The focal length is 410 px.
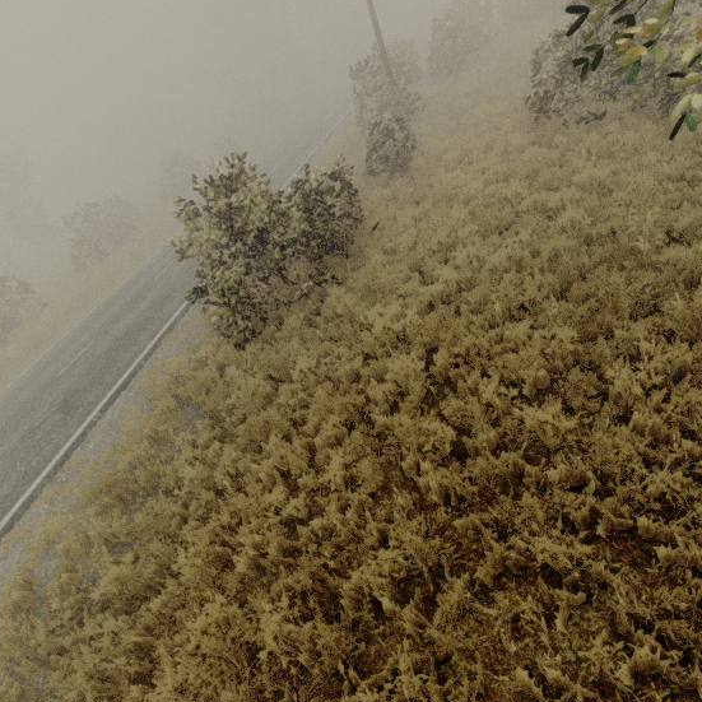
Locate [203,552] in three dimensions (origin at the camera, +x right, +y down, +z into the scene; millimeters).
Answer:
(-2057, 2793, 5516)

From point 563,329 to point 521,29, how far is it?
29812 millimetres

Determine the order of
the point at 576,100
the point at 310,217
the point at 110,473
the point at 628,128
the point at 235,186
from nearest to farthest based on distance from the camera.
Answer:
the point at 110,473 < the point at 235,186 < the point at 310,217 < the point at 628,128 < the point at 576,100

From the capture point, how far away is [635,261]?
6527mm

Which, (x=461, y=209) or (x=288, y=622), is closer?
(x=288, y=622)

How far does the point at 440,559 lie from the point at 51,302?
26.4 meters

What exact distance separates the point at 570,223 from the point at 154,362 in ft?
33.9

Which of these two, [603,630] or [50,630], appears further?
[50,630]

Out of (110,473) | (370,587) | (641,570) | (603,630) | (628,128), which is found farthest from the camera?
(628,128)

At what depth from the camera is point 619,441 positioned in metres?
4.44

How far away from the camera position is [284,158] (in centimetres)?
2736

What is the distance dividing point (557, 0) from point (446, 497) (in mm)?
31428

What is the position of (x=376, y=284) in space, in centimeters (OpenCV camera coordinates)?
(53, -141, 878)

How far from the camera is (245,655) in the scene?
4312 millimetres

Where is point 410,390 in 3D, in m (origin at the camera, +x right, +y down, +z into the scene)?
(0.89, 0.60, 6.20)

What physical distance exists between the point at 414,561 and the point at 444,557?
0.31m

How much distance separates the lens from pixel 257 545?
532 cm

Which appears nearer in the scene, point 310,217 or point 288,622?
point 288,622

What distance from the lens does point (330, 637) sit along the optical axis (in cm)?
381

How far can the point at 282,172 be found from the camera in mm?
24043
